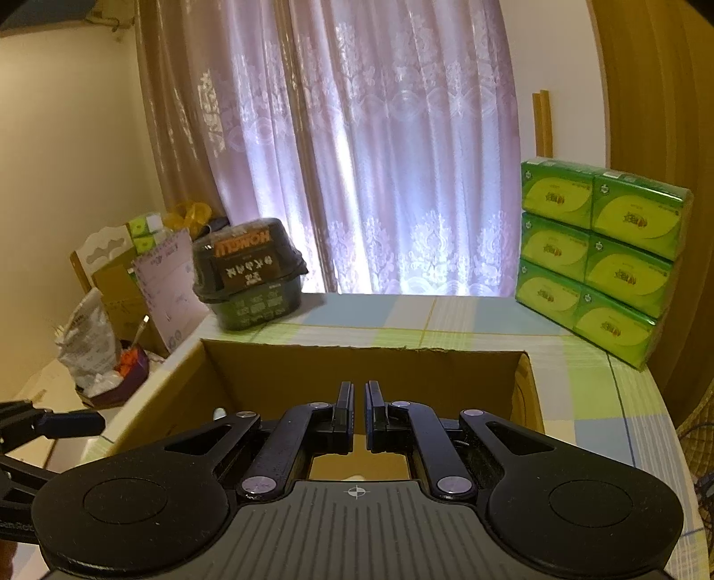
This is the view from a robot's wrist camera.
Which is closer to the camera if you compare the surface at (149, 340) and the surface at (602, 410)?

the surface at (602, 410)

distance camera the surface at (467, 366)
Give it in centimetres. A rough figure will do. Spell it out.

thirty-one centimetres

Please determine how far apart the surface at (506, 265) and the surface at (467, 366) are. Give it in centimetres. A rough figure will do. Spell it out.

eighty-eight centimetres

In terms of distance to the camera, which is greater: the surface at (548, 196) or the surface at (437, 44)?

the surface at (437, 44)

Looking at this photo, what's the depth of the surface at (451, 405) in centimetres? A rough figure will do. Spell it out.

thirty-four centimetres

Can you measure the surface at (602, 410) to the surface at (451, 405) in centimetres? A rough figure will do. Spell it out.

twenty-four centimetres

